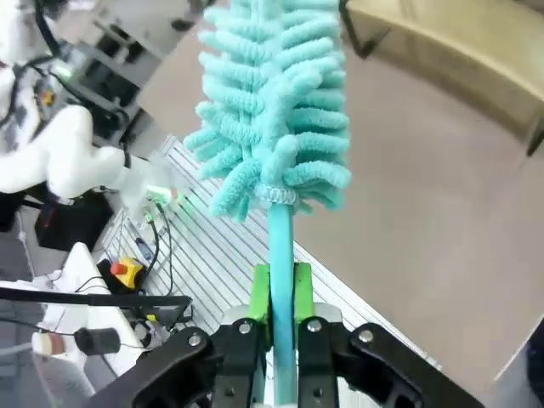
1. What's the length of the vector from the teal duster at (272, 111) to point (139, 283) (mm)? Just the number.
930
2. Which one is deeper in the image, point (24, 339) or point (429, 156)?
point (24, 339)
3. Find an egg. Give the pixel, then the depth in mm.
not found
